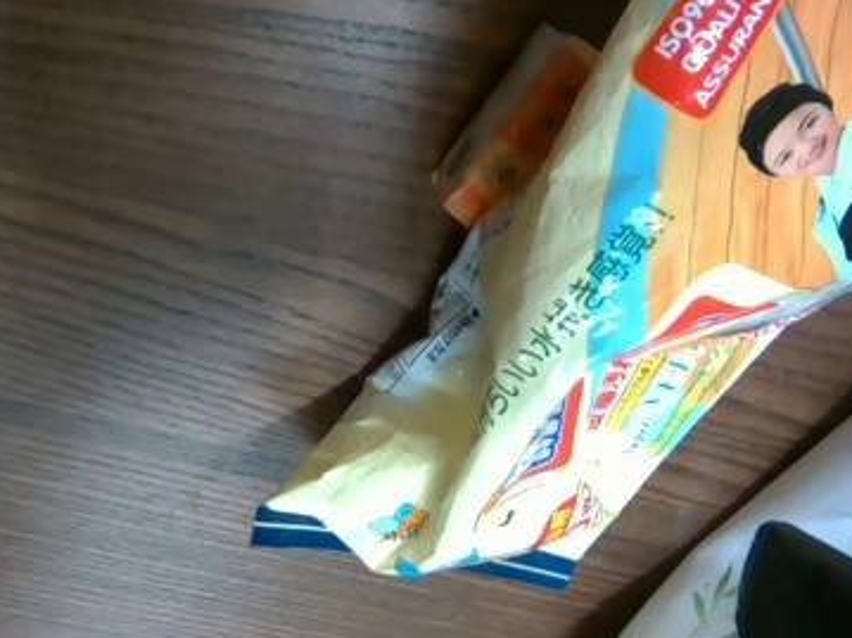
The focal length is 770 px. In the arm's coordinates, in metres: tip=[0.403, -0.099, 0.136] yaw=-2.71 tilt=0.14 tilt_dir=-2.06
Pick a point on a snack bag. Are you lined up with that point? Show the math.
Snack bag: at (827, 110)
Spot straight below the gripper: (265, 232)
Gap right in the picture ≈ 0.100 m
Gap up in the picture ≈ 0.048 m
Picture right, in the arm's axes = (cos(yaw), sin(yaw)) = (cos(-2.71), sin(-2.71)) = (-0.908, -0.418)
Picture up, in the arm's axes = (-sin(yaw), cos(yaw)) = (0.418, -0.908)
Move = gap right × picture right + gap up × picture up = 0.100 × (-0.908, -0.418) + 0.048 × (0.418, -0.908) = (-0.071, -0.085) m
Target = tip + move = (0.403, -0.099) + (-0.071, -0.085) = (0.332, -0.184) m
Distance to move = √((-0.071)² + (-0.085)²) = 0.111 m
Lined up (within 0.02 m)? 0.111 ≥ 0.02, so no
